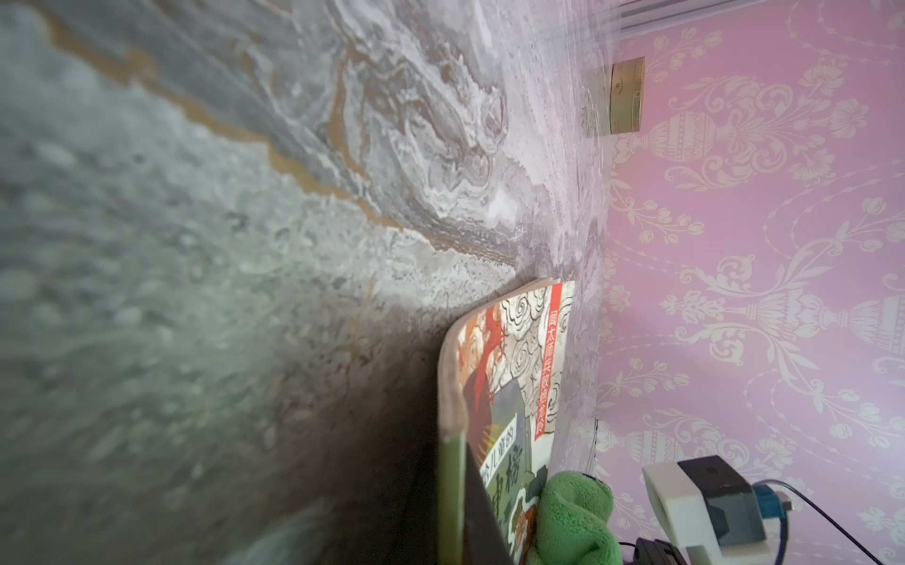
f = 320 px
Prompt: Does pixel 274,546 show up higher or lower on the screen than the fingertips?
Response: Lower

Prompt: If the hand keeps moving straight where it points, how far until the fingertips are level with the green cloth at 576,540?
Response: 4.2cm

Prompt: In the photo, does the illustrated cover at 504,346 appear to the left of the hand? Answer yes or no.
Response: No

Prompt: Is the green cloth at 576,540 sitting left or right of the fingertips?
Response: Right

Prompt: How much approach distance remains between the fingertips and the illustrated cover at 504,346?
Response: 5.6cm

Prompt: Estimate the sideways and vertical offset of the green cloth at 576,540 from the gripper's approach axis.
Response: 7.8cm to the right, then 13.3cm down

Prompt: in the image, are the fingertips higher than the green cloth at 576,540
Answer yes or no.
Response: Yes

